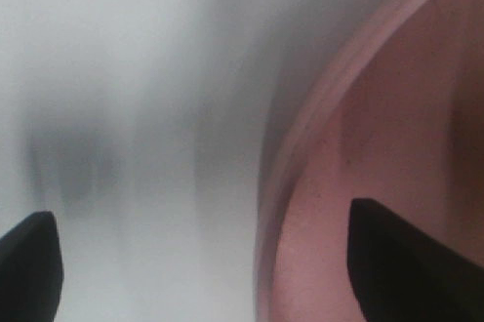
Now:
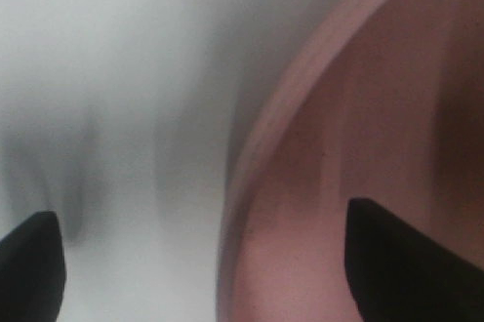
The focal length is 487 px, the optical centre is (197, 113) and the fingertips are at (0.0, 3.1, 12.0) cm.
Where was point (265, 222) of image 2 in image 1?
[298, 222]
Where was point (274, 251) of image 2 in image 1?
[306, 249]
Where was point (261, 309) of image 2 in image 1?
[289, 308]
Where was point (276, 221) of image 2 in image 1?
[306, 223]
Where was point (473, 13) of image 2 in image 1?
[482, 32]
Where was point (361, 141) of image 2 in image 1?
[383, 148]
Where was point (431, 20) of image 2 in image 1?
[445, 40]
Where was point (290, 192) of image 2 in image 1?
[320, 195]
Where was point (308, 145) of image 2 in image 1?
[336, 150]
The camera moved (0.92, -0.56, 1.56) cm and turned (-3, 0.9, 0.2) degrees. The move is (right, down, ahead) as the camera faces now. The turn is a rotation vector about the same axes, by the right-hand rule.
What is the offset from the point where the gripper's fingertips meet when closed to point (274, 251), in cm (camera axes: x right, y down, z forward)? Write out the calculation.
Match in image 1: (306, 249)
Lens distortion: small
Corrected for the turn = (306, 249) rotated by (3, -0.9, -0.2) degrees = (297, 221)
Shift in y = 221 - 251 = -30 px
Pixels from centre = 221 - 113 = 108 px
Depth = (focal length * move down - pixels from centre * move ahead) / shift = (487 * (-0.56) - 108 * 1.56) / (-30) = (-272.72 - 168.48) / (-30) = -441.2 / (-30) = 14.7 cm
Right of the camera = (x - centre x) * depth / focal length = (274 - 197) * 14.7 / 487 = 2.3 cm
Down from the camera = (y - centre y) * depth / focal length = (251 - 113) * 14.7 / 487 = 4.2 cm
From the fingertips = (right, down, depth) - fingertips = (2.3, 4.2, 14.7) - (0.0, 3.1, 12.0) = (2.3, 1.1, 2.7) cm
Between the fingers? no
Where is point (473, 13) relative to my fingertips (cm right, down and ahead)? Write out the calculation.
Match in image 1: (482, 32)
Lens distortion: small
Corrected for the turn = (482, 32) rotated by (3, -0.9, -0.2) degrees = (474, 5)
Shift in y = 5 - 13 = -8 px, too small to triangulate
Depth by eye ~ 12.8 cm
Right of the camera = (x - centre x) * depth / focal length = (473 - 197) * 12.8 / 487 = 7.3 cm
Down from the camera = (y - centre y) * depth / focal length = (13 - 113) * 12.8 / 487 = -2.6 cm
From the fingertips = (right, down, depth) - fingertips = (7.3, -2.6, 12.8) - (0.0, 3.1, 12.0) = (7.3, -5.7, 0.8) cm
Between the fingers? no
